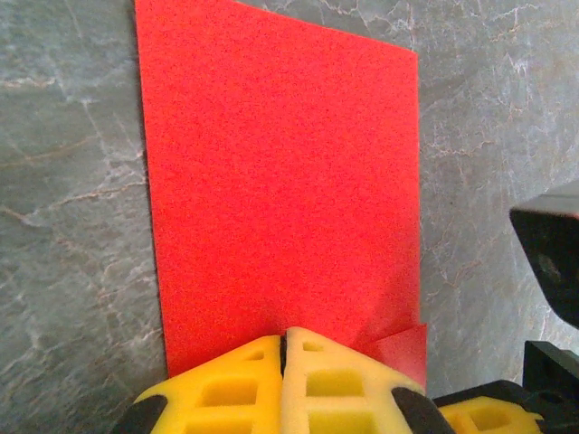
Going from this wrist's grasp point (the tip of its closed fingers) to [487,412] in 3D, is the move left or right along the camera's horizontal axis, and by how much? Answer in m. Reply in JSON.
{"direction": "right", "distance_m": 0.063}

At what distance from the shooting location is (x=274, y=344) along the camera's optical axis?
3.24 inches

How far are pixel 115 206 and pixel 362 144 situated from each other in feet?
0.25

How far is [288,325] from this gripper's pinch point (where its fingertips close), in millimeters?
6

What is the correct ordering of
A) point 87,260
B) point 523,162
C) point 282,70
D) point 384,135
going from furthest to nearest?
point 523,162, point 384,135, point 282,70, point 87,260

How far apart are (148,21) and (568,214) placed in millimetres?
108

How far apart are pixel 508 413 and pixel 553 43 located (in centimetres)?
27.8

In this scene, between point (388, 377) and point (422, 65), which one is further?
point (422, 65)

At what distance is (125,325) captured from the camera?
0.07 metres

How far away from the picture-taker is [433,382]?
5.95 inches

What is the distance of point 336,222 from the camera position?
10.8cm

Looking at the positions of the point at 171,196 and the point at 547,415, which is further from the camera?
the point at 547,415

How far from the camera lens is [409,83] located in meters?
0.13

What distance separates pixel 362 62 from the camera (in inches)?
4.56

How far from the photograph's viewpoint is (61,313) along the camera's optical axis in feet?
0.21

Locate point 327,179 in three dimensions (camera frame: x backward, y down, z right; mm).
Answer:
(-105, -11, 12)

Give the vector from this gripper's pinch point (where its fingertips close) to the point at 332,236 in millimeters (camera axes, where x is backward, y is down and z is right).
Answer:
(-13, -29, 13)

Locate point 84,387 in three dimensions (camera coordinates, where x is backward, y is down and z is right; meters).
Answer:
(-0.066, 0.032, -0.038)

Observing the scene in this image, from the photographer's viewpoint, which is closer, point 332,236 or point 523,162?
point 332,236

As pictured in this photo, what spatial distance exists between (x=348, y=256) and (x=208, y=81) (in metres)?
0.07

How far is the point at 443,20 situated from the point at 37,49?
15.7cm

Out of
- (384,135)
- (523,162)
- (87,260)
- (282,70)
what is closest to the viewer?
(87,260)

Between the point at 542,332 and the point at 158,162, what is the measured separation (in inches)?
11.41

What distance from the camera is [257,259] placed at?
8.9 cm

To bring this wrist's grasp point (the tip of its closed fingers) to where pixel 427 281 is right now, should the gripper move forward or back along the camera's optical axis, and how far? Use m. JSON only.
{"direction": "forward", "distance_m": 0.053}

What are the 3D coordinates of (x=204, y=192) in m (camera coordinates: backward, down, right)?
(-0.080, -0.006, -0.018)

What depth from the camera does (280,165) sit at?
3.70 inches
